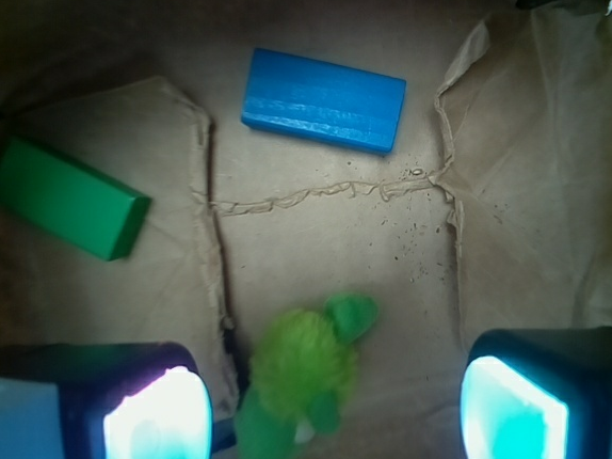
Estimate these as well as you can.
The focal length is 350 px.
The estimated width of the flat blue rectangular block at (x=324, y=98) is 3.1 cm.
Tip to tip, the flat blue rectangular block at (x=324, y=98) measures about 6.2 cm.
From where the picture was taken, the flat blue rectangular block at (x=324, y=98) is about 13.8 cm away.
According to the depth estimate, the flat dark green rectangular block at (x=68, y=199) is 14.0 cm from the camera.
